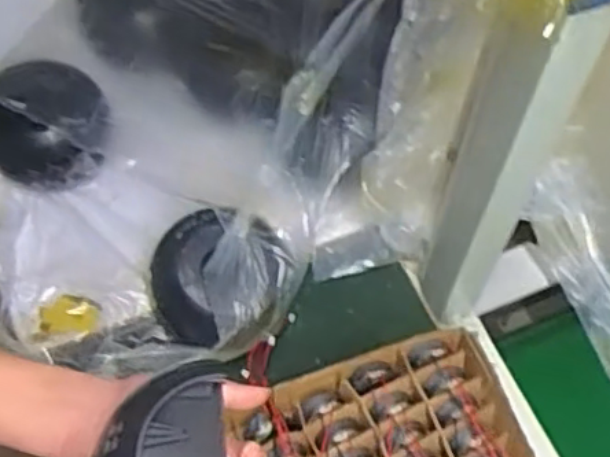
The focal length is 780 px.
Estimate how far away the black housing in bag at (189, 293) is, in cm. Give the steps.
Endpoints: (150, 267), (291, 267)
Actual size ≈ 12.9 cm
Size in pixels = 291 − 150 = 141 px
Distance from the camera = focal length × actual size / size in pixels = 780 × 12.9 / 141 = 71.4 cm
